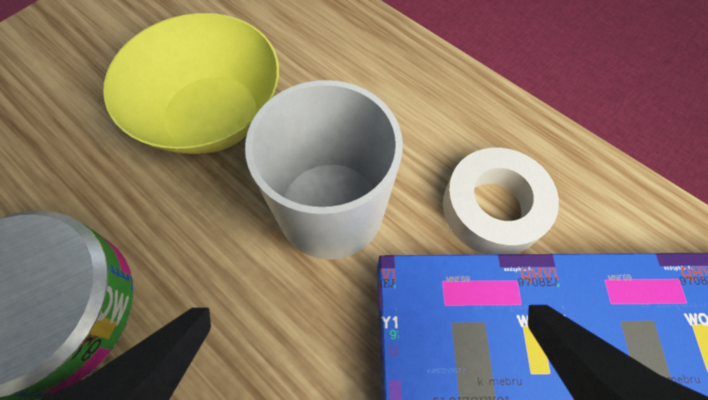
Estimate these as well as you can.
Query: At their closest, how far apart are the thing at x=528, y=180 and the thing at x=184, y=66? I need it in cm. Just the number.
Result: 10.7
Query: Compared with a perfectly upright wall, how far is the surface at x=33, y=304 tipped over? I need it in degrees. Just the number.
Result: 90
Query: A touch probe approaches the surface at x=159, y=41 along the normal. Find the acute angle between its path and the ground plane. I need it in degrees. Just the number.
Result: 24
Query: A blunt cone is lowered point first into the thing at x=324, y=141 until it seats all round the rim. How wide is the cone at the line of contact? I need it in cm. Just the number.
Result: 6.1
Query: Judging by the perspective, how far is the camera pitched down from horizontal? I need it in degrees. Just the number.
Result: 65
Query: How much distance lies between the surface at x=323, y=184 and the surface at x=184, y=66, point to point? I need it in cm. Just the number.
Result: 12.2
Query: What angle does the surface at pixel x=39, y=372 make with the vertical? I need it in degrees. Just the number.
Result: 45
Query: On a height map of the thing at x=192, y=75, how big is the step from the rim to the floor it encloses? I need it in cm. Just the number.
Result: 3.4
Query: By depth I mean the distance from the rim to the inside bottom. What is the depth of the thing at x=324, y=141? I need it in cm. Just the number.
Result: 6.7
